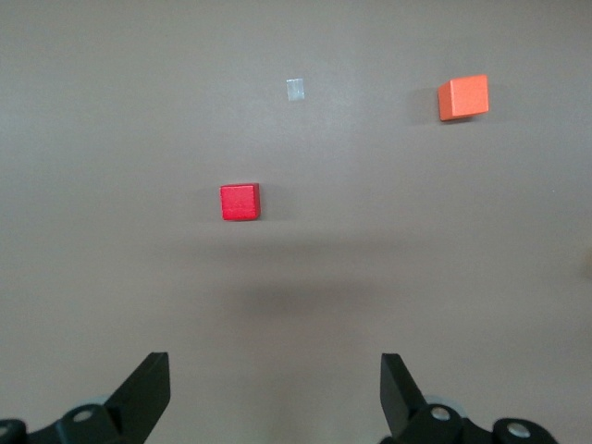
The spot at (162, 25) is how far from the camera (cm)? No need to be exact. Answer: About 52 cm.
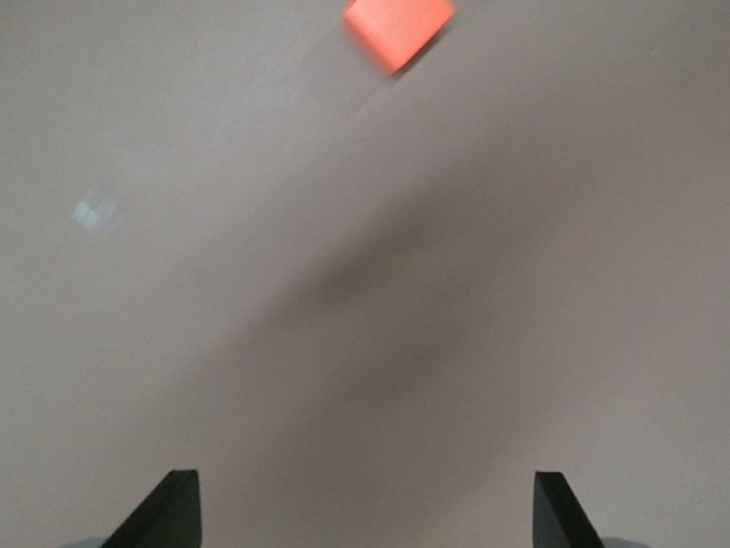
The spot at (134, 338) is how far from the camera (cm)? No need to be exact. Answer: About 43 cm.
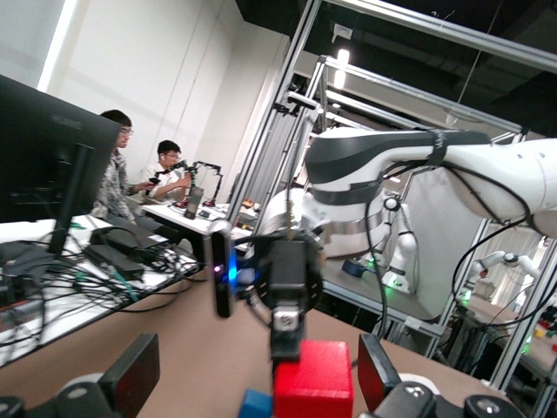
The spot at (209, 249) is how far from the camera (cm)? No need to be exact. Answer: About 40 cm.
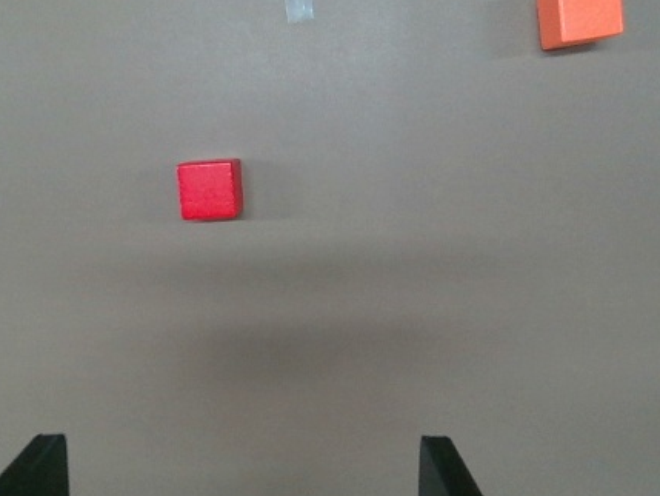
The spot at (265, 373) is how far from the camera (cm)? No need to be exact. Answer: About 59 cm.
